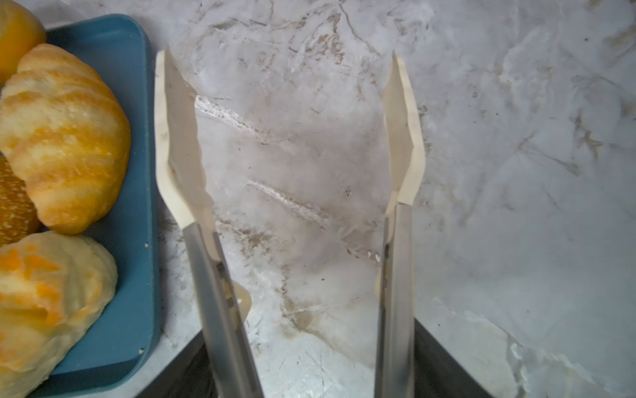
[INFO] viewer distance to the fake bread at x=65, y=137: 14.3 centimetres
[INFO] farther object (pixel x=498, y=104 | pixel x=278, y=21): Pixel x=278, y=21
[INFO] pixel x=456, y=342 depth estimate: 13.9 centimetres
